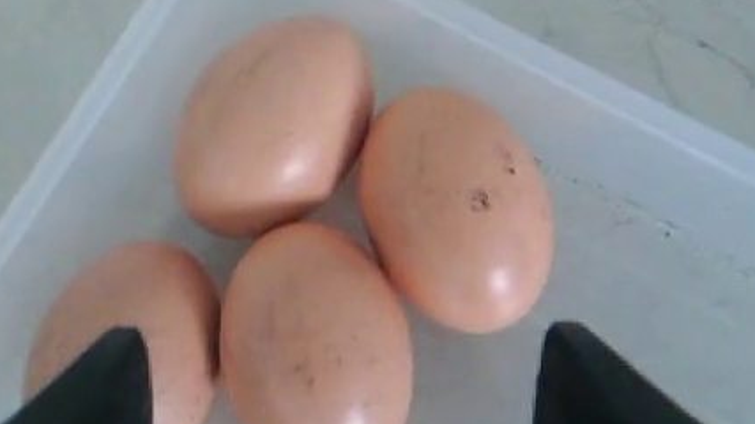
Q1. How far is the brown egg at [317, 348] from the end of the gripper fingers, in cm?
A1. It's 5.9 centimetres.

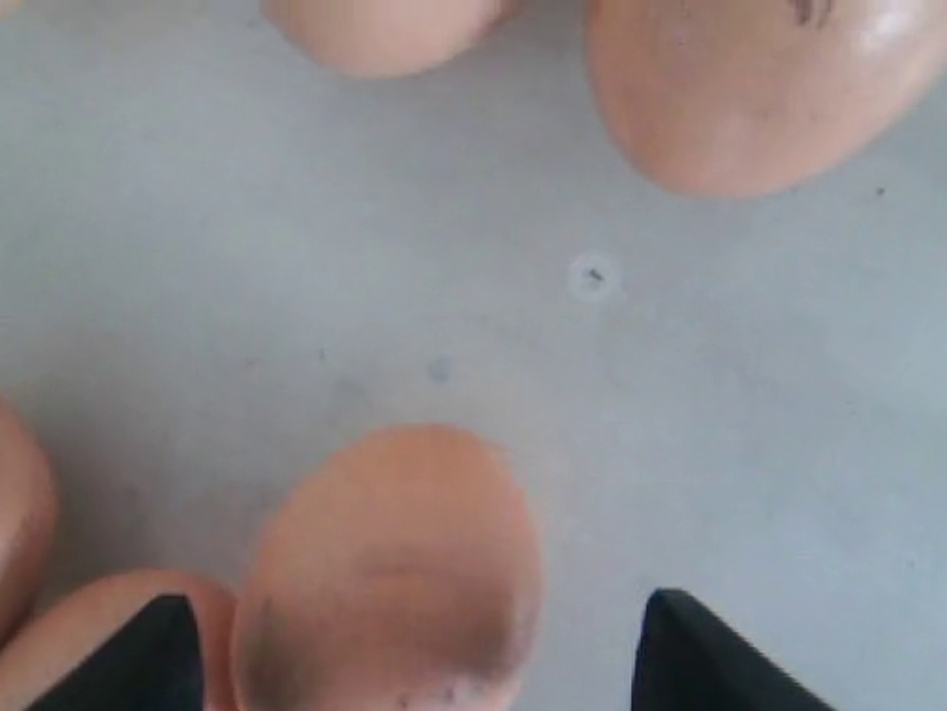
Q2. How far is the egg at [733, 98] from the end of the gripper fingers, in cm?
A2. It's 7.6 centimetres.

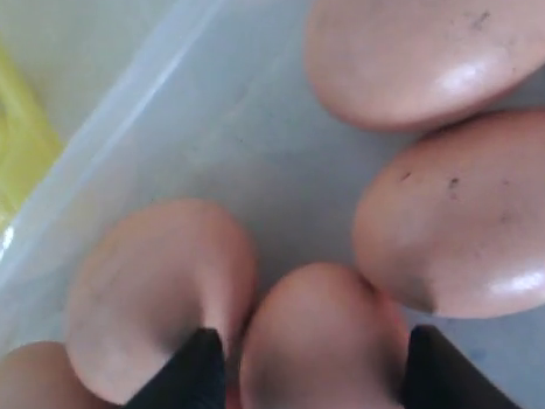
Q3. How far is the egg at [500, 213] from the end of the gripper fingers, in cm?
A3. It's 4.9 centimetres.

